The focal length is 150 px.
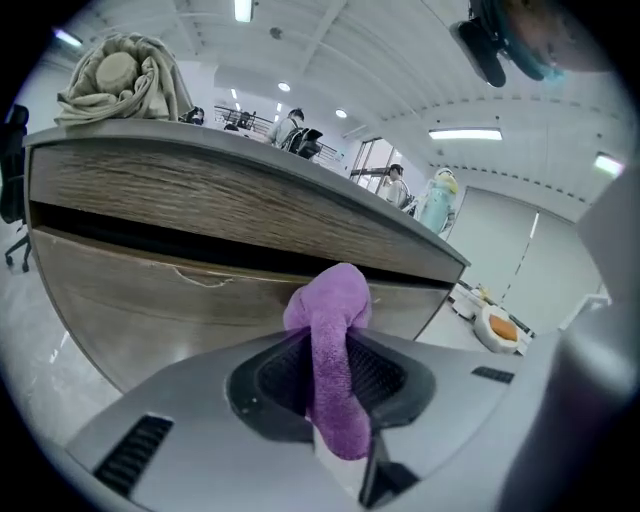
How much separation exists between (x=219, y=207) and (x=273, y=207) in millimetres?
35

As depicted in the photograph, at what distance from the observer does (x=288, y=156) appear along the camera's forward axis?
0.082 meters

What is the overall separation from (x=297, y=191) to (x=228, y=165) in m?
0.046

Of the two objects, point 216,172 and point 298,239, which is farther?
point 298,239

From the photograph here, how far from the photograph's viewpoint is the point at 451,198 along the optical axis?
1.037 ft

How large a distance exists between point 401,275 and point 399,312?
92 mm

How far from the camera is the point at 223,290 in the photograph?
0.357 feet

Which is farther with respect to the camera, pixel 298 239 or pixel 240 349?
pixel 298 239

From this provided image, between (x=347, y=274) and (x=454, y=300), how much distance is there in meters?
3.524

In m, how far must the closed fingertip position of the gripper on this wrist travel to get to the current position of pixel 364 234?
0.082

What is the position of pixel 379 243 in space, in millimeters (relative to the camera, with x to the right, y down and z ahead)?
(56, -12, 145)

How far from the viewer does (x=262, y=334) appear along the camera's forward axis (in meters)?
0.146

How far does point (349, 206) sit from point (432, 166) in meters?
4.933

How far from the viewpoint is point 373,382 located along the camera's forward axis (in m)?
0.066

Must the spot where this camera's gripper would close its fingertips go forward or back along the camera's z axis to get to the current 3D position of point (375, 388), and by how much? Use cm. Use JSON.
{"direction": "back", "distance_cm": 4.5}

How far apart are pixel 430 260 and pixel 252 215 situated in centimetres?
24.2

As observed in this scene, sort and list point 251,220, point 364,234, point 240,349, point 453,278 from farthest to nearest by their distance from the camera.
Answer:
point 453,278 > point 364,234 > point 251,220 > point 240,349

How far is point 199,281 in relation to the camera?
98mm

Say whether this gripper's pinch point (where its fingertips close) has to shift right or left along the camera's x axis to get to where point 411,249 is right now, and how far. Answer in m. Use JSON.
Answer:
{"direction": "right", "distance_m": 0.101}

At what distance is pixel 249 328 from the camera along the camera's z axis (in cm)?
13.5

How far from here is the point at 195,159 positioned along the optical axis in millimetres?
64

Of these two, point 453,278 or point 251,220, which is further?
point 453,278

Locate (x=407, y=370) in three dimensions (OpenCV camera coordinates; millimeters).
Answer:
(37, 50, 51)

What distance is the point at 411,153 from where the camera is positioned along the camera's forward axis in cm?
296.0

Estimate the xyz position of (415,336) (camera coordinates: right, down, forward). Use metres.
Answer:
(0.268, 0.235, 0.368)

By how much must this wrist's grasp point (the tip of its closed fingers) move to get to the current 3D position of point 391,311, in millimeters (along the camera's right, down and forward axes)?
(107, 40, 122)

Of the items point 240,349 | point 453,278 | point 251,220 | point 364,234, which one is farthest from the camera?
point 453,278
